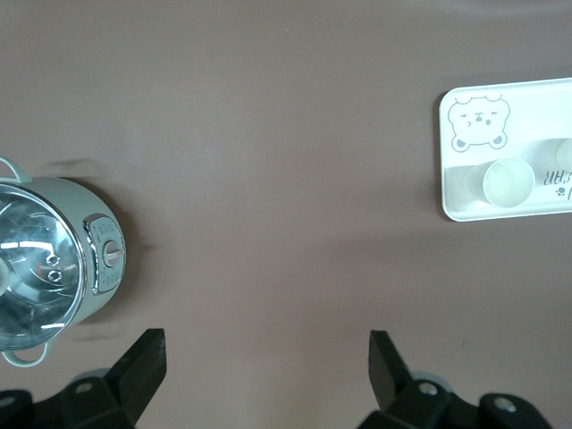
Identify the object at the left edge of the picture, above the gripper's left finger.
An electric pot with a glass lid
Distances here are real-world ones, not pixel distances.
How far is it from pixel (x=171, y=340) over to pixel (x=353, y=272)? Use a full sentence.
The estimated distance from pixel (x=353, y=272) to pixel (x=171, y=340) is 35.4 centimeters.
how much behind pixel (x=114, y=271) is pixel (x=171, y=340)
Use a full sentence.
Behind pixel (x=114, y=271), at a greater camera distance, sits pixel (x=171, y=340), by 9.7 centimeters.
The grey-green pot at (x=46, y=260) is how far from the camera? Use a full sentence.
The distance from the camera to the grey-green pot at (x=46, y=260) is 53.8 centimeters.
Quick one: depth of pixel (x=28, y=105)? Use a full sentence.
The distance from the camera to pixel (x=28, y=105) comes out to 58.1 centimeters.
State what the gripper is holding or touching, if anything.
The gripper isn't holding or touching anything.
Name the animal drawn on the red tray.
A bear, but the tray is white.
